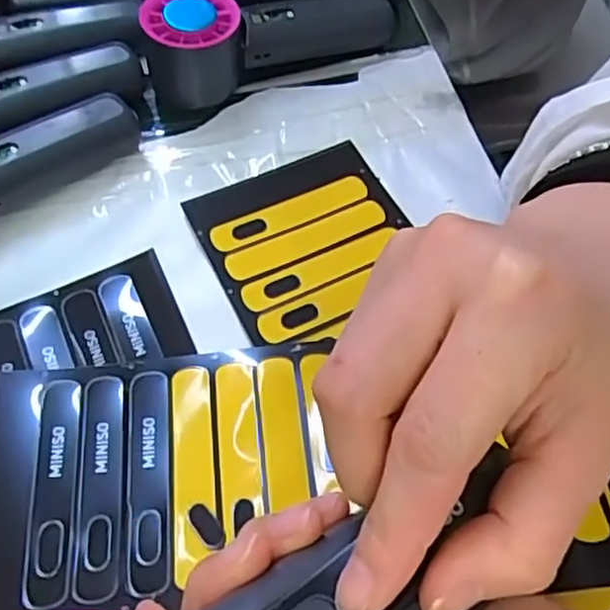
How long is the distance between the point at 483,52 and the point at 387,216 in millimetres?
357

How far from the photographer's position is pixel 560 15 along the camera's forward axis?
622 millimetres

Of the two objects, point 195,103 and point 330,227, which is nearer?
point 330,227

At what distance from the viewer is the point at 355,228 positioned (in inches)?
14.02

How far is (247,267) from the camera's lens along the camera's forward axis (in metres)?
0.342

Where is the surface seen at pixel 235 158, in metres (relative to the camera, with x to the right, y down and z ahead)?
(-0.041, -0.086, 0.382)

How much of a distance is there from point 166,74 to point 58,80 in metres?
0.072

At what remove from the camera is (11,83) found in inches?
14.05

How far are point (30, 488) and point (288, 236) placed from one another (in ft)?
0.557

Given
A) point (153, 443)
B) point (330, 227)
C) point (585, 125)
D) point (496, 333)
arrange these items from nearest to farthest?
point (496, 333) → point (585, 125) → point (153, 443) → point (330, 227)

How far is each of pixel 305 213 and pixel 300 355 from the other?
0.087m

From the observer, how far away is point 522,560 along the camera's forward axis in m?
0.154

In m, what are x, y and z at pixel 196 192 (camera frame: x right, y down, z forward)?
(-0.062, -0.064, 0.371)

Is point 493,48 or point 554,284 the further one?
point 493,48

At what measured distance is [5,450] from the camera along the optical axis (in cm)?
28.9

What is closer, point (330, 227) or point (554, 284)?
point (554, 284)

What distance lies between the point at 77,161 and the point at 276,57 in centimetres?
13.5

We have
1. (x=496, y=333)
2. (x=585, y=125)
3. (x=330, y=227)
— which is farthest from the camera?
(x=330, y=227)

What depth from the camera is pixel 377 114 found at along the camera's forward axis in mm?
398

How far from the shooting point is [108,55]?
378 millimetres

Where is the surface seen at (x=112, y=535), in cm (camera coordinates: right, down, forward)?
(-7.9, 9.3, 27.9)

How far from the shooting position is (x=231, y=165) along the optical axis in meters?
0.382

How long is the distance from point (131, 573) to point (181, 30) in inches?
10.78
